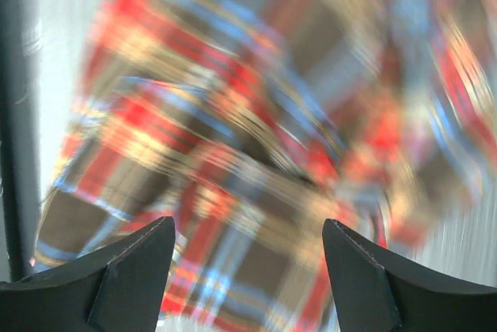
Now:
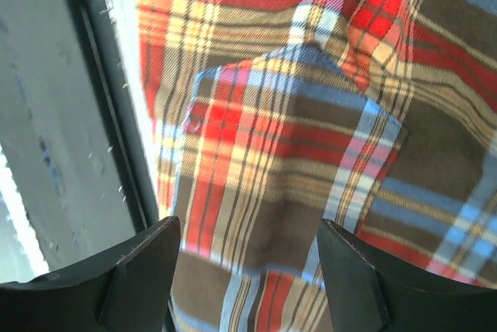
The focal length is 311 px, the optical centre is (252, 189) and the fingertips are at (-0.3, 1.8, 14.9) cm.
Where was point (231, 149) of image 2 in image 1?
[141, 134]
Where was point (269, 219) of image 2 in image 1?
[157, 185]
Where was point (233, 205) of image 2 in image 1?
[129, 170]
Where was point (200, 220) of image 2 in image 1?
[96, 174]
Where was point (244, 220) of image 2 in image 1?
[135, 182]
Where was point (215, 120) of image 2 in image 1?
[135, 112]
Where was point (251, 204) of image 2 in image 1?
[144, 173]
